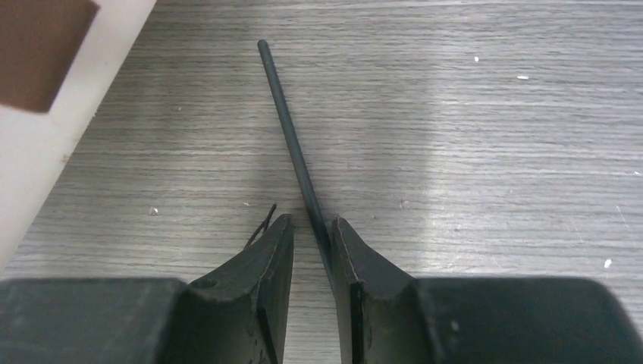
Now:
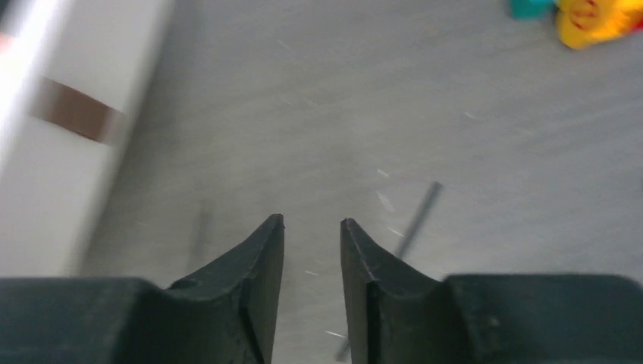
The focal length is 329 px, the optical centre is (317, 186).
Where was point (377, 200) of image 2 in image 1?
hidden
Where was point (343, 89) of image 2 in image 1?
[601, 71]
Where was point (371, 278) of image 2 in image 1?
on the gripper
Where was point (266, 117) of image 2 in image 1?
[427, 79]
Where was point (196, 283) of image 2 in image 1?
on the gripper
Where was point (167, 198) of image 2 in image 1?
[203, 176]
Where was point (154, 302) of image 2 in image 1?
on the gripper
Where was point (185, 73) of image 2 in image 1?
out of view
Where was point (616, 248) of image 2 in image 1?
out of view
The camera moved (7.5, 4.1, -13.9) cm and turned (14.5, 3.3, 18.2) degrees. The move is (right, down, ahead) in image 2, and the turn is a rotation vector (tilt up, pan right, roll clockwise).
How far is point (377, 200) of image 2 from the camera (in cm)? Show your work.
Same point in image 1: hidden, so can't triangulate
Depth ≈ 27.8 cm
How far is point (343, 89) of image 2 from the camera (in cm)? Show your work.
Same point in image 1: (601, 71)
Lens distortion: small
Without the rotation = (601, 71) rotated by (-14.5, -3.3, -18.2) degrees = (518, 91)
Disparity in x = 518 − 343 = 175 px
Pixels from centre = 518 − 317 = 201 px
Depth = (focal length × move right − pixels from centre × move ahead) ÷ disparity = (329 × 7.5 − 201 × (-13.9)) ÷ 175 = (2467.5 − (-2793.9)) ÷ 175 = 5261.4 ÷ 175 = 30.1 cm
